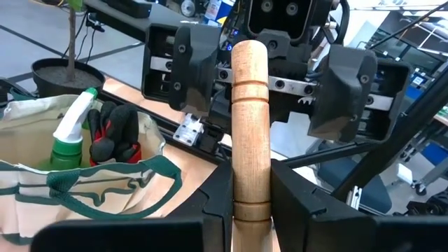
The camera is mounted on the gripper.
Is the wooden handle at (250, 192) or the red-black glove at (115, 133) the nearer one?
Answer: It looks like the wooden handle is nearer.
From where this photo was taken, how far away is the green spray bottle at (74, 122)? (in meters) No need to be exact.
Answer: About 0.27 m from the camera.
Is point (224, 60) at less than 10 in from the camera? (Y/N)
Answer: Y
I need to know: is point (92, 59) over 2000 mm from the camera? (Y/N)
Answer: Y
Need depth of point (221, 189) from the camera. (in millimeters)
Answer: Estimated at 75 mm.
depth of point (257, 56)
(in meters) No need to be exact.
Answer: Maybe 0.10 m.
